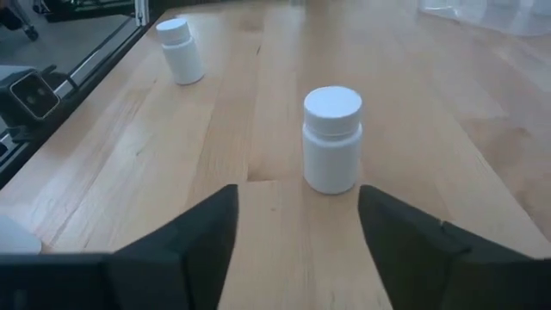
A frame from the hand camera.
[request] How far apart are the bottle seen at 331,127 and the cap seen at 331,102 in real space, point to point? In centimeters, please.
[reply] 1.8 centimeters
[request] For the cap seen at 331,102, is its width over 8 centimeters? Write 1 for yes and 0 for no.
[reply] 0
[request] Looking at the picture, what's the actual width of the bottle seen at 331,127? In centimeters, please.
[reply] 3.8 centimeters
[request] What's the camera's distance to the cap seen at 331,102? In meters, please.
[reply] 0.178 meters
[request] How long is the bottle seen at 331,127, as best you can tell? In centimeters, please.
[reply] 7.7 centimeters
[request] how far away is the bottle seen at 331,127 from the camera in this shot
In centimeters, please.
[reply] 17.3 centimeters
